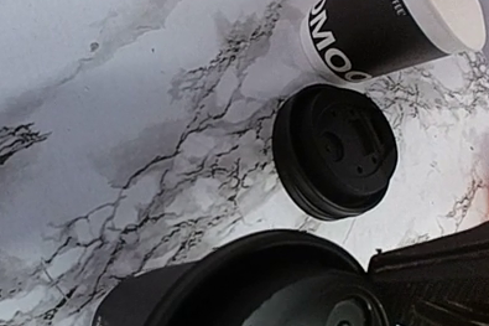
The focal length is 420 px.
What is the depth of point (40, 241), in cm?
18.3
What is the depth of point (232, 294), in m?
0.094
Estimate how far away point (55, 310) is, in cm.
18.0
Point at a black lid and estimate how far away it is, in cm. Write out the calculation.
Position in the image: (334, 145)
Endpoints: (313, 85), (356, 214)
Size in the image = √((356 - 313)² + (214 - 85)²) = 136 px
Physical size ≈ 8.5 cm
Depth = focal length · physical size / size in the image = 420 · 8.5 / 136 = 26.2 cm
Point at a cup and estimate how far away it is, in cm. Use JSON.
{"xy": [406, 11], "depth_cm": 19.7}
